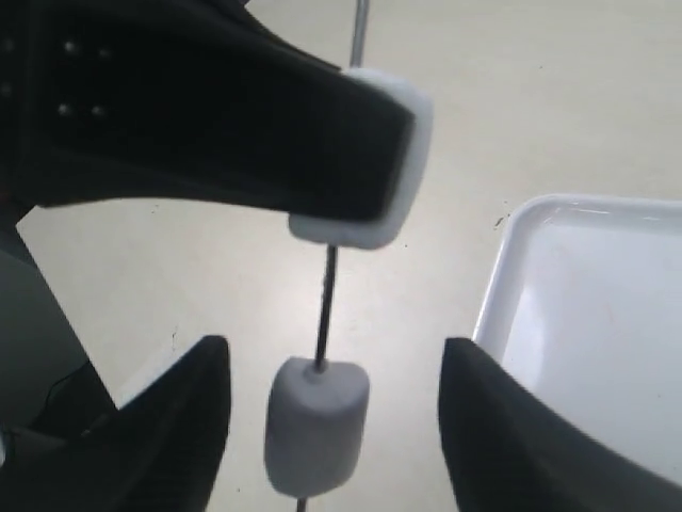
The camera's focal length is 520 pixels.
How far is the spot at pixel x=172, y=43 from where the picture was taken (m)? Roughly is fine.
The depth is 0.08 m.
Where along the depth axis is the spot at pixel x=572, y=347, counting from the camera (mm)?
306 mm.
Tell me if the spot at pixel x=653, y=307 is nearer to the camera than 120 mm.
no
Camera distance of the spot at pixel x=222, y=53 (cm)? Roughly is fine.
About 8 cm from the camera.
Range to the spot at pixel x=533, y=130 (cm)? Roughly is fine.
41 cm.
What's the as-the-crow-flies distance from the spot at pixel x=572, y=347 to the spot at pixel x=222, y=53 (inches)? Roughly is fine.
Best guess: 11 in.
